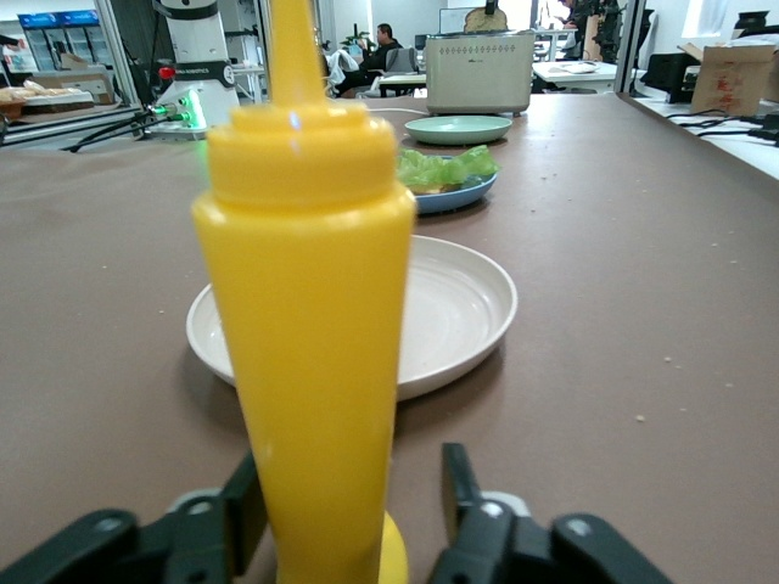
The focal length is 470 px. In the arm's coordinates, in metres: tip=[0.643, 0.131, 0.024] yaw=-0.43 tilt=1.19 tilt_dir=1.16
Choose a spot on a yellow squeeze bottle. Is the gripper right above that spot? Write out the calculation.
Yellow squeeze bottle: at (304, 218)
Spot straight below the gripper: (369, 526)
Offset right in the picture ≈ 0.004 m
Offset up in the picture ≈ -0.048 m (measured in the arm's xy plane; from this camera angle, the point appears above the landing spot)
Picture right, in the arm's axes = (cos(yaw), sin(yaw)) = (cos(-0.43), sin(-0.43)) = (0.909, -0.417)
Picture up, in the arm's axes = (-sin(yaw), cos(yaw)) = (0.417, 0.909)
Move = offset right · picture right + offset up · picture up = 0.004 · (0.909, -0.417) + (-0.048) · (0.417, 0.909) = (-0.016, -0.045) m
Target = tip + move = (0.643, 0.131) + (-0.016, -0.045) = (0.627, 0.086) m
Distance to move = √((-0.016)² + (-0.045)²) = 0.048 m
Lined up (within 0.02 m)? 0.048 ≥ 0.02, so no
